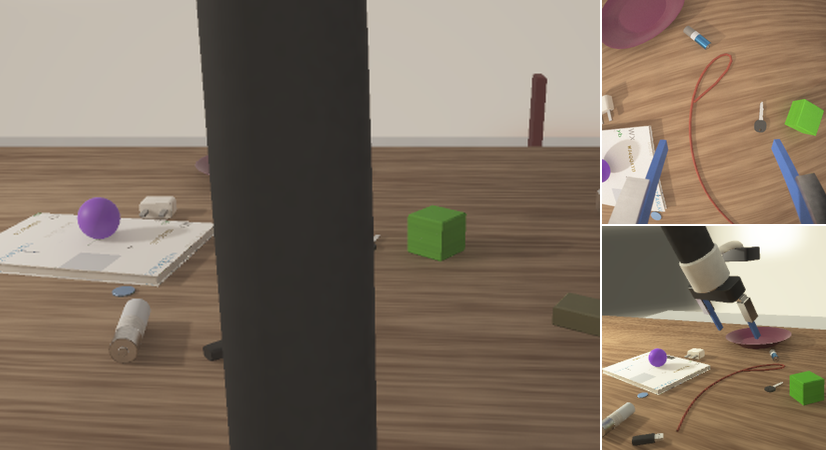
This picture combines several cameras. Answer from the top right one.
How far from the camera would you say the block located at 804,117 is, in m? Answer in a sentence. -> The z-distance from the camera to the block located at 804,117 is 0.191 meters.
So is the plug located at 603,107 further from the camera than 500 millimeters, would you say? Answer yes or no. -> no
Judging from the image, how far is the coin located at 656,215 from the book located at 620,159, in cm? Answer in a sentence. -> A straight line from the coin located at 656,215 to the book located at 620,159 would be 12.1 centimeters long.
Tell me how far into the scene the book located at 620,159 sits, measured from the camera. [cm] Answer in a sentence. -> The depth of the book located at 620,159 is 21.9 centimeters.
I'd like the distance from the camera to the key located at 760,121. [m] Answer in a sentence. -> The key located at 760,121 has a depth from the camera of 0.227 meters.
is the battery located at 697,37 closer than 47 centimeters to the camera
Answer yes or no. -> yes
